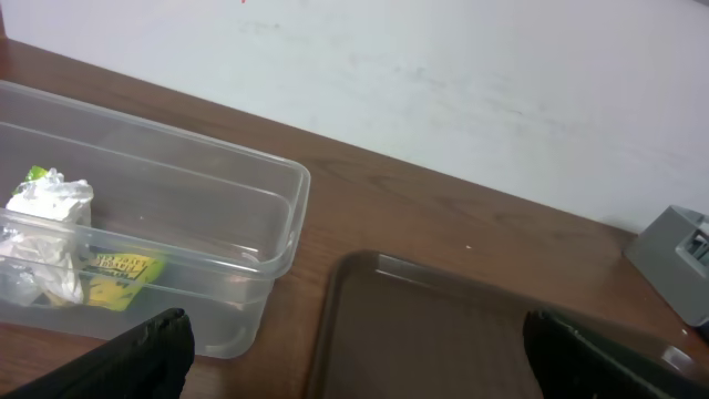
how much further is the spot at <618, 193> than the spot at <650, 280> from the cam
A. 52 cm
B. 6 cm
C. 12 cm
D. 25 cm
C.
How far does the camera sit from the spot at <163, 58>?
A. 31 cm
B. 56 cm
B.
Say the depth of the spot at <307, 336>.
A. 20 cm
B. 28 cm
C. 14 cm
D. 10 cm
B.
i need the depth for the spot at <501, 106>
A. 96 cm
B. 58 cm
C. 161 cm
B.
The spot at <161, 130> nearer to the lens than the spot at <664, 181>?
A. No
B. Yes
B.
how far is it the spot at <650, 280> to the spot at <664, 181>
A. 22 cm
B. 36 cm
A.
